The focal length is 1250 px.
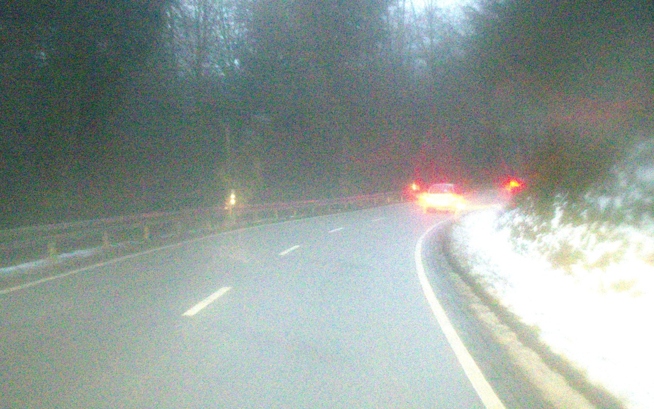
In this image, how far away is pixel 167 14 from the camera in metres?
42.8

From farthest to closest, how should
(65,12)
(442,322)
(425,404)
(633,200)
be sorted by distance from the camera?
(65,12), (633,200), (442,322), (425,404)

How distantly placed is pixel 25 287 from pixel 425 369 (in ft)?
28.3

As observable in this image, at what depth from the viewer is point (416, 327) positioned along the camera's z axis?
13638 millimetres

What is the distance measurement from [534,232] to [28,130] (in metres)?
15.3

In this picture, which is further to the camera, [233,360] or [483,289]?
[483,289]

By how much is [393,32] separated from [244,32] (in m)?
24.8

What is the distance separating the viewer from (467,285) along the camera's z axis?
20.2 meters

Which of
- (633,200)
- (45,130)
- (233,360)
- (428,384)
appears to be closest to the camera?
(428,384)

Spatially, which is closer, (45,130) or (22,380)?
(22,380)

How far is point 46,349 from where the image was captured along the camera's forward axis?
1135cm

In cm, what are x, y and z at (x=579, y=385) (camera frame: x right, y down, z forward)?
(188, 134, 930)

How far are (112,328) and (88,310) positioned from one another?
146cm

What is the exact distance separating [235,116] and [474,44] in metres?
11.5

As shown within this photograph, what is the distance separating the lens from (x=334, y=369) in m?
10.5

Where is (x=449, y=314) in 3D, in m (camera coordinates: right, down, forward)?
(1.48, 1.33, 15.15)

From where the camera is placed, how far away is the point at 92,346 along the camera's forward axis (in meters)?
11.6

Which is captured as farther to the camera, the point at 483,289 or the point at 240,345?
the point at 483,289

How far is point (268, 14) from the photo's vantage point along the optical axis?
66440 millimetres

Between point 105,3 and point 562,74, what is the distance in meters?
15.6

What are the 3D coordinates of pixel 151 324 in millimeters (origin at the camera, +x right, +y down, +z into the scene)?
(-1865, 1260, 13252)

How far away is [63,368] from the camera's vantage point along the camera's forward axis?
10.3 m

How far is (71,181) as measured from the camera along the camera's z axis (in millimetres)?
35779
